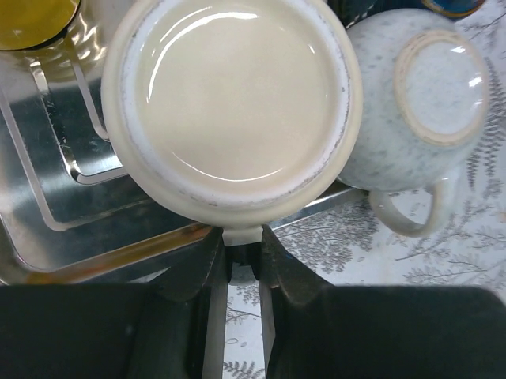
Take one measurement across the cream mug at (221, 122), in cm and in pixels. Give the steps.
Actual size ≈ 7.9 cm
Opposite edges: (105, 122), (359, 122)
Size in pixels = 359 - 105 = 254 px
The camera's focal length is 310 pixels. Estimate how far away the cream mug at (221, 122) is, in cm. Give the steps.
Distance = focal length · actual size / size in pixels = 310 · 7.9 / 254 = 9.6 cm
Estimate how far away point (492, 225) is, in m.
0.268
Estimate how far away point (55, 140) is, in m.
0.183
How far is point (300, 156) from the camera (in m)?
0.098
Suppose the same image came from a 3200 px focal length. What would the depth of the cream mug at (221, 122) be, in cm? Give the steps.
Distance = focal length · actual size / size in pixels = 3200 · 7.9 / 254 = 99.5 cm
